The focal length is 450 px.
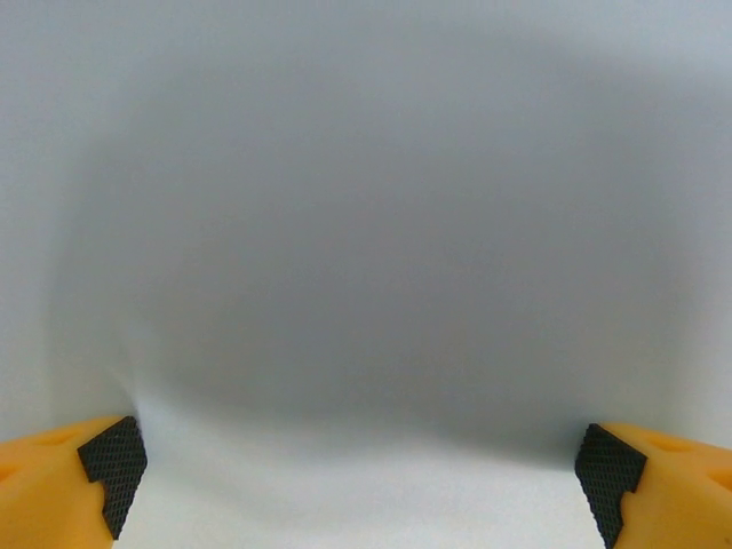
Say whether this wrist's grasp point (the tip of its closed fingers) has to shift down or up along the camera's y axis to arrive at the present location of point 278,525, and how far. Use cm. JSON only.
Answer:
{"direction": "down", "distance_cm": 2.0}

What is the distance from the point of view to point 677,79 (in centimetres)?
7.6

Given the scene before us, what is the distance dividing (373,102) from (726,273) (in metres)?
0.073

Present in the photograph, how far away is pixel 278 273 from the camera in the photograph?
0.084 metres

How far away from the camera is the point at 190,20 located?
0.245ft

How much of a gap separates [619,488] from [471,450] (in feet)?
0.089

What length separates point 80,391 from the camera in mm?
91

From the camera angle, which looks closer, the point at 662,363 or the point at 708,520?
the point at 708,520

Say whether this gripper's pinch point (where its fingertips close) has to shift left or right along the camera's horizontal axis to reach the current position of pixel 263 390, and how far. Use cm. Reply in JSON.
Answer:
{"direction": "left", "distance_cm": 2.0}

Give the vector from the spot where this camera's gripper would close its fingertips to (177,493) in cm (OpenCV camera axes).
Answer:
(-4.0, 1.2, 0.2)

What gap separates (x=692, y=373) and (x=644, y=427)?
14 mm

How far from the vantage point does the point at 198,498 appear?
3.78 inches

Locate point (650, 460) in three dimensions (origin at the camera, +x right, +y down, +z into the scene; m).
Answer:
(0.048, 0.030, 0.073)

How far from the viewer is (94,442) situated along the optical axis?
79 mm

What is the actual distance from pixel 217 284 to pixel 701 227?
90mm

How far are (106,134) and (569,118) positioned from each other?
81mm

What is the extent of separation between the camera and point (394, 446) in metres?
0.093

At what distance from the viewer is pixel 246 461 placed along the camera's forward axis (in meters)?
0.094

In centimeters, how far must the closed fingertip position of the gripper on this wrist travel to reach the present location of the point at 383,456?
0.5

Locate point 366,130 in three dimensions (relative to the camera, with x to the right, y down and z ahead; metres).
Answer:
(0.001, -0.026, 0.078)

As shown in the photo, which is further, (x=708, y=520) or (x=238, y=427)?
(x=238, y=427)

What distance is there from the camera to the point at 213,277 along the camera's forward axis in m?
0.085

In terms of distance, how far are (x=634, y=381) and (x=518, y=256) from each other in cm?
3.6

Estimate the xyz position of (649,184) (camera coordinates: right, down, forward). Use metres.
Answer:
(0.052, -0.017, 0.080)
